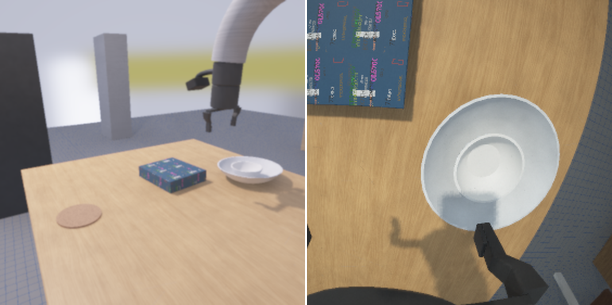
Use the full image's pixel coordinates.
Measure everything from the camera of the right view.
depth from camera for the box located at (348, 35)
[m] A rough figure will do. Reply in plain English.

Maybe 0.17 metres.

how far away is the bowl located at (488, 167) from the camera in this shot
[m] A rough figure will do. Reply in plain English.

I'd estimate 0.28 metres.

In this photo, does the point at (523, 41) lie less than 0.59 metres from the point the shot was taken from? Write 1 for yes and 0 for no.

1

